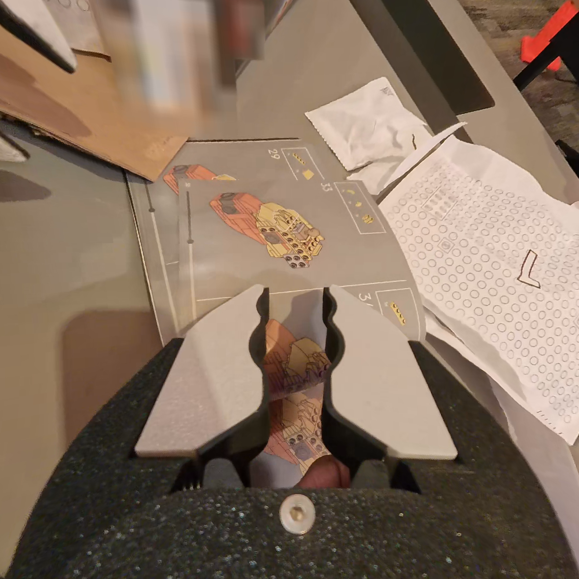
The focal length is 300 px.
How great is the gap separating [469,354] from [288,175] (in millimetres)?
176

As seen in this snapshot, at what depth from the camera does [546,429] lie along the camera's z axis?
7.08 inches

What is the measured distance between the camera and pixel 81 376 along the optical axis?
14.3cm

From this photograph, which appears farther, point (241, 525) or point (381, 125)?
point (381, 125)

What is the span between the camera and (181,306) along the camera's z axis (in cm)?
13.7

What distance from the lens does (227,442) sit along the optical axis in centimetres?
6.4

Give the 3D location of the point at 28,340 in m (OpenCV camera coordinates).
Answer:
(-0.123, 0.025, 0.142)

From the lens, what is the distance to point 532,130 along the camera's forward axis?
35.9cm

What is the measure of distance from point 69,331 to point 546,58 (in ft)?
6.606

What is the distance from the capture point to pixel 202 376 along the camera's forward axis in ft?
0.260

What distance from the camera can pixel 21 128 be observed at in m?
0.177

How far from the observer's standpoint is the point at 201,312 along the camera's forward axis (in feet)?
0.446

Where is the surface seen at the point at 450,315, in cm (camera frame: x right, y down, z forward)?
(11.1, 1.9, 20.0)

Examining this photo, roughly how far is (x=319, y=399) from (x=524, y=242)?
199mm

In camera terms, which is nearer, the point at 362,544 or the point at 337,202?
the point at 362,544

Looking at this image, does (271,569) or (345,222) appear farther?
(345,222)

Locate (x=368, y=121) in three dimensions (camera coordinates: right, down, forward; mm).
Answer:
(62, -131, 241)

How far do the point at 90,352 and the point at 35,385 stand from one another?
2.5 cm

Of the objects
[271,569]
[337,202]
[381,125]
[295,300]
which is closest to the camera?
[271,569]

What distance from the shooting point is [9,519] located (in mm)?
117

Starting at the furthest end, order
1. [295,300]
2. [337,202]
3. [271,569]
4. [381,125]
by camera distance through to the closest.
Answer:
[381,125] > [337,202] > [295,300] > [271,569]

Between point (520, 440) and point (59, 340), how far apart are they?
293 mm

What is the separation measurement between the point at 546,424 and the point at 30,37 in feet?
1.047
